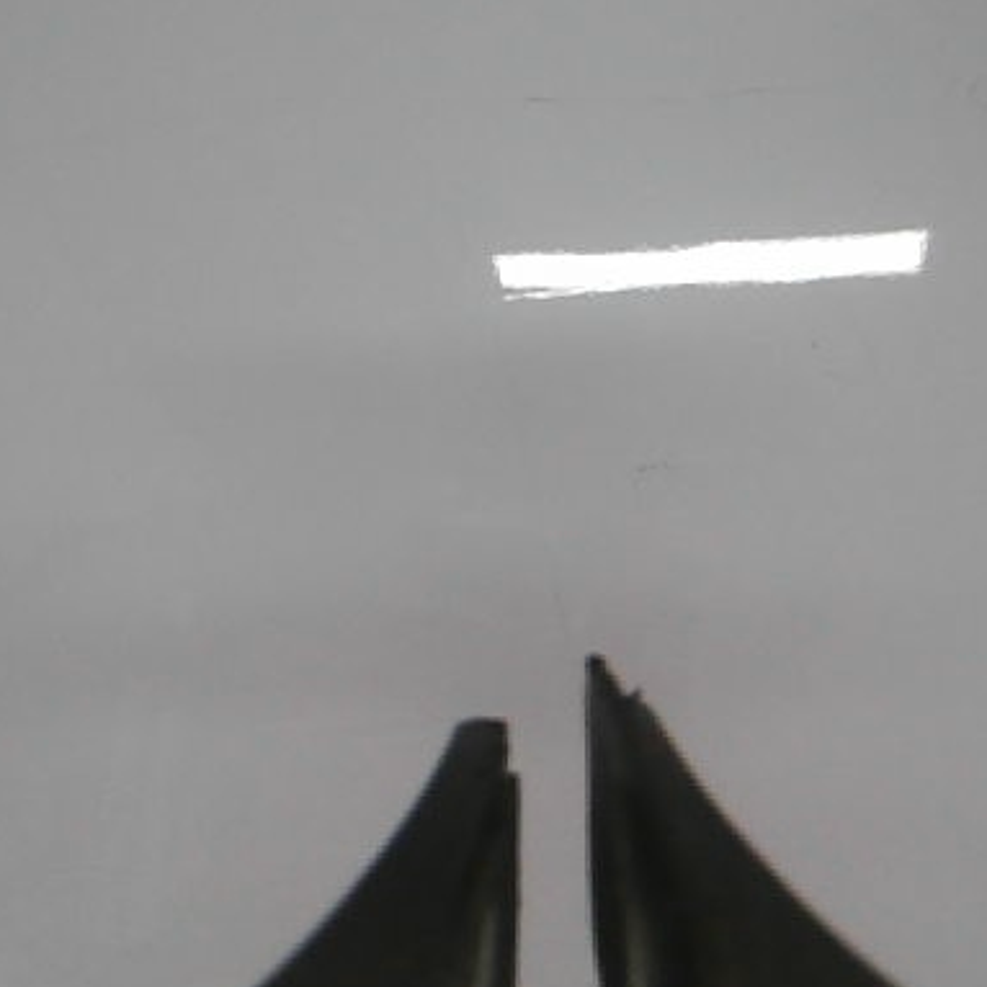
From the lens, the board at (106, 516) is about 36 centimeters away.
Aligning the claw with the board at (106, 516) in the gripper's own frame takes 13 centimeters to the left and 7 centimeters down.
